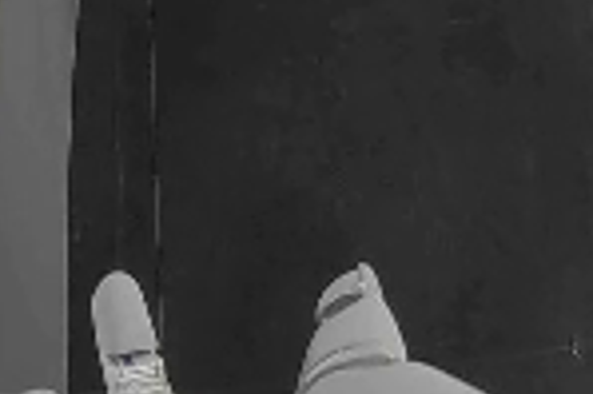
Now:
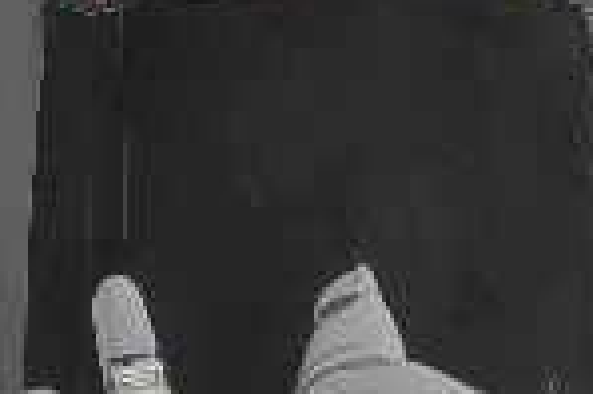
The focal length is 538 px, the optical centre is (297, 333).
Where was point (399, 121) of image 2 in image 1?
[426, 82]
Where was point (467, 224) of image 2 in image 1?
[493, 185]
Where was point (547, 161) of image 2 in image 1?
[571, 124]
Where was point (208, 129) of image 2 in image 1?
[238, 90]
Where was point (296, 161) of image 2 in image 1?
[325, 121]
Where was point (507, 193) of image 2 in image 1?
[532, 154]
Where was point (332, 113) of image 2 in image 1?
[360, 74]
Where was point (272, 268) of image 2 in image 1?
[302, 226]
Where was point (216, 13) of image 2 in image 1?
out of view
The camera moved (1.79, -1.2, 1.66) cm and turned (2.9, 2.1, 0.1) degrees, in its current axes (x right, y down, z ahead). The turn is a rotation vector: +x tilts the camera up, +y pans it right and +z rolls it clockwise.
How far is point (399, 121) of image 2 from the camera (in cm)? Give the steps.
Same point in image 1: (426, 82)
Lens distortion: too large to triangulate
Depth by eye ≈ 103.2 cm
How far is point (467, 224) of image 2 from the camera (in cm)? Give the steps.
Same point in image 1: (493, 185)
Lens distortion: too large to triangulate
Depth by eye ≈ 104.5 cm
